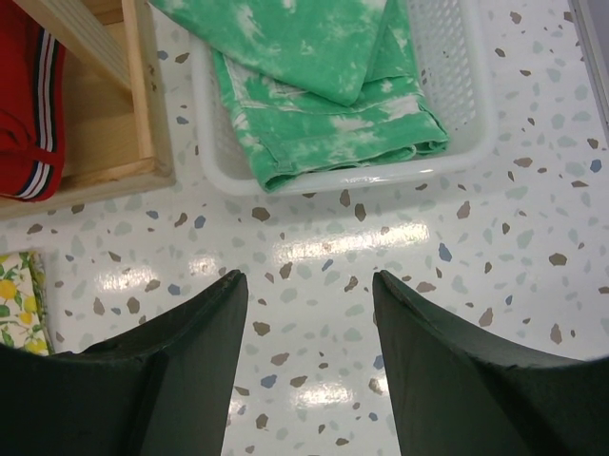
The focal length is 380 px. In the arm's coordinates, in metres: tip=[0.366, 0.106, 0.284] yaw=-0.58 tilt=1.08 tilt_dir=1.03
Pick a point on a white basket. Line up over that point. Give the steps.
White basket: at (449, 40)
Where the gripper would land: (328, 298)
Error right in the image ≈ 0.125 m
Error up in the image ≈ 0.251 m
Image right, in the arm's axes = (cos(yaw), sin(yaw)) = (cos(-0.58), sin(-0.58)) = (0.836, -0.548)
Image up, in the arm's axes = (-sin(yaw), cos(yaw)) = (0.548, 0.836)
Move = error right * image right + error up * image up = 0.125 * (0.836, -0.548) + 0.251 * (0.548, 0.836) = (0.242, 0.141) m
Goal = tip + move = (0.366, 0.106) + (0.242, 0.141) = (0.608, 0.247) m
Length of the move = sqrt(0.242^2 + 0.141^2) = 0.280 m
Already lined up (within 0.02 m)? 0.280 >= 0.02, so no
